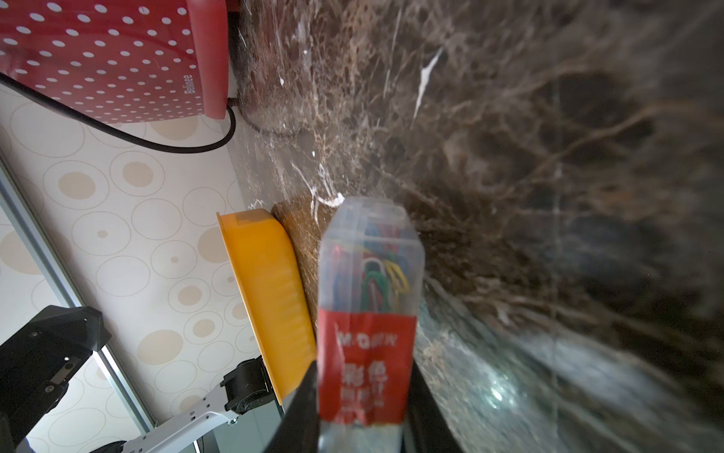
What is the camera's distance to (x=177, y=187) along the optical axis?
673 millimetres

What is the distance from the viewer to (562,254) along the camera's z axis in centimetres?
5.6

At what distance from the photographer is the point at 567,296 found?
58 millimetres

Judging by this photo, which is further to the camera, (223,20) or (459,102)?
(223,20)

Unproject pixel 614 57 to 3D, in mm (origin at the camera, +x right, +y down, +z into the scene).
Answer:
(42, -26, 42)

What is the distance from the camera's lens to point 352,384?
0.063 m

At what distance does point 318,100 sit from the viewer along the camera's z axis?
0.450ft

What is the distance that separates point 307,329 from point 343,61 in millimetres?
294

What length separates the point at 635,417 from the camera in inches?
2.10

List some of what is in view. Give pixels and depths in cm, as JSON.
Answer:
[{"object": "case", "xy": [370, 297], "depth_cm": 5.8}]

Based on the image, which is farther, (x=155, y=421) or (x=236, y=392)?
(x=155, y=421)

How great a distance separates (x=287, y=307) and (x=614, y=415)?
0.283 metres

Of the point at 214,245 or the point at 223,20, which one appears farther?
the point at 214,245

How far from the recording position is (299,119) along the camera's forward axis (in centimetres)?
16.9

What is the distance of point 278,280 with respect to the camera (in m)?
0.280

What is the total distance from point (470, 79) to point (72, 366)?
0.456m

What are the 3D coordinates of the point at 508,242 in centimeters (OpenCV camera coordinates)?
(3.9, 0.4, 6.7)

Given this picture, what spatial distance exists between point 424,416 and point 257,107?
278 mm
